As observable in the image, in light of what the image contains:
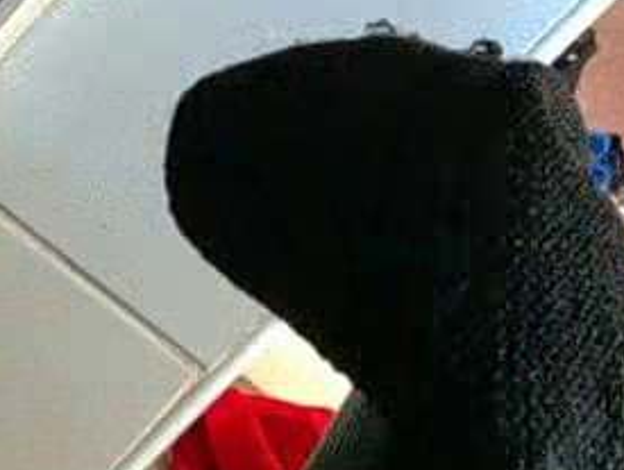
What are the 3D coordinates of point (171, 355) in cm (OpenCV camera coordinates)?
(-4.7, 4.1, 32.9)

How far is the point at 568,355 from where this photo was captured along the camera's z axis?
0.179 ft

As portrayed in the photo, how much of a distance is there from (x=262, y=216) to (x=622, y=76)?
335 mm

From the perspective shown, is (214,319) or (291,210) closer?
(291,210)

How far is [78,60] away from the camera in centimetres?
28.1

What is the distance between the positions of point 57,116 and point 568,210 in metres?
0.251

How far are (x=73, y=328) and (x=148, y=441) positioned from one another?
0.053m

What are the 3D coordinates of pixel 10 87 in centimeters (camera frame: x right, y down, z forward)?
(-8.6, -4.3, 28.0)

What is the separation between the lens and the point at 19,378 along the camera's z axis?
323 mm

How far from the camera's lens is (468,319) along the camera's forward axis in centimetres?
5.4

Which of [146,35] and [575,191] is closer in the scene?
[575,191]

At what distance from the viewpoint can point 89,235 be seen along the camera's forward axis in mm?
306

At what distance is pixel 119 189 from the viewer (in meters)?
0.301

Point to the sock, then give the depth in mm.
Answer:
[434, 337], 55 mm

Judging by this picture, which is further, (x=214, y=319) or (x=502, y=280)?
(x=214, y=319)

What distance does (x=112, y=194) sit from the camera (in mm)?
301

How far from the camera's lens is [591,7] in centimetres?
29.9
